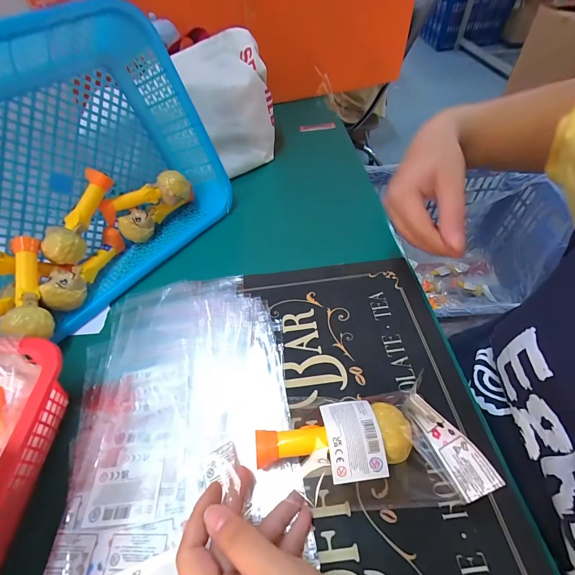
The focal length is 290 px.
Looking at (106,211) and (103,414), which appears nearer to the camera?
(103,414)

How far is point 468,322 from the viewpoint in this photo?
0.724m

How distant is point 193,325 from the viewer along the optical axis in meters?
0.327

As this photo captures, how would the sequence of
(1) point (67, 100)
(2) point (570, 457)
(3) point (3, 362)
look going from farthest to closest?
(1) point (67, 100), (3) point (3, 362), (2) point (570, 457)

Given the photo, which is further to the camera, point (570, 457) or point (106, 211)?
point (106, 211)

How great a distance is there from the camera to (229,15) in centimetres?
67.2

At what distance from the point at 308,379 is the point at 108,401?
0.655 feet

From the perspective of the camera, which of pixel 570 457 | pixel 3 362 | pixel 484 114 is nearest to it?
pixel 570 457

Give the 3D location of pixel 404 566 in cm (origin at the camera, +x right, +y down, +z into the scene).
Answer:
(8.2, 19.6, 20.5)

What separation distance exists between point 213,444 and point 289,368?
96mm

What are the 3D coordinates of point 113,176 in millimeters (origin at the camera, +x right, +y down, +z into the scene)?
(-242, -153, 405)

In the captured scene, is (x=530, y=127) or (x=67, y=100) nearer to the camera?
(x=530, y=127)

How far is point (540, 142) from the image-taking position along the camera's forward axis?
32.1cm

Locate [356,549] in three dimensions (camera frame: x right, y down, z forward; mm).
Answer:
(50, 190, 212)

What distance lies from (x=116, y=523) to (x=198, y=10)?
1039 mm

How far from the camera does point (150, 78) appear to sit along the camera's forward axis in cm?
37.1

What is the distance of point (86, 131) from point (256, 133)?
25.0 centimetres

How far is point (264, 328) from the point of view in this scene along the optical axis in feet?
1.065

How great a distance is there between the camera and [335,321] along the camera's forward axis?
32.8 centimetres

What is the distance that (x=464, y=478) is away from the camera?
206mm

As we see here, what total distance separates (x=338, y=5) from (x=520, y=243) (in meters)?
1.142

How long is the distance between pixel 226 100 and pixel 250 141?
0.227 ft

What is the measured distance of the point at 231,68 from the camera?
17.77 inches
